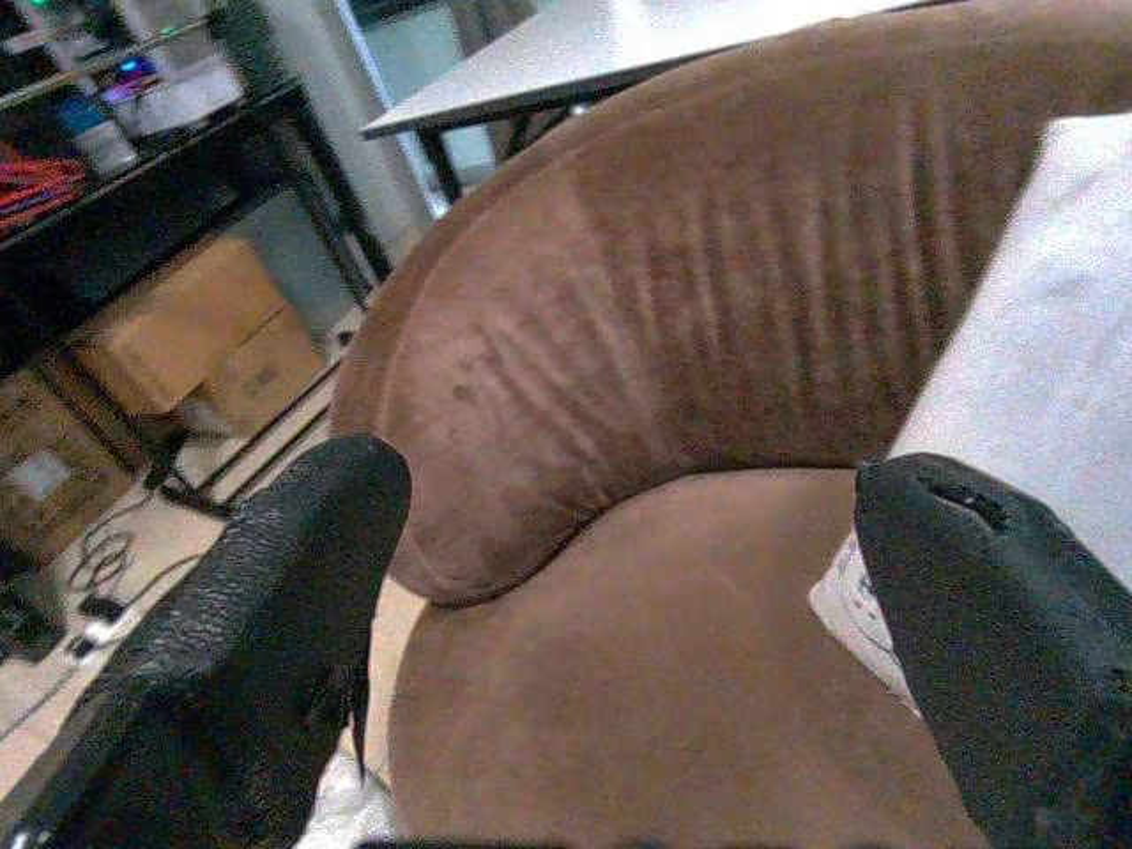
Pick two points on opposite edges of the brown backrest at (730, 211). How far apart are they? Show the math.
Actual size ~ 40.5 cm
Edges: (679, 71), (824, 464)
Size in the image = sqrt((824 - 679)**2 + (464 - 71)**2) = 419 px
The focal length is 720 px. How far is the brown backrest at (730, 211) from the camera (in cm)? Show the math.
Distance from the camera = focal length * actual size / size in the image = 720 * 40.5 / 419 = 69.6 cm
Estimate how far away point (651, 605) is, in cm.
63.9
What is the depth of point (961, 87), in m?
0.558
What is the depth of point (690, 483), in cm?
76.9
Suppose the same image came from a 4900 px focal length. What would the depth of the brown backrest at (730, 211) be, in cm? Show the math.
Distance from the camera = focal length * actual size / size in the image = 4900 * 40.5 / 419 = 473.6 cm
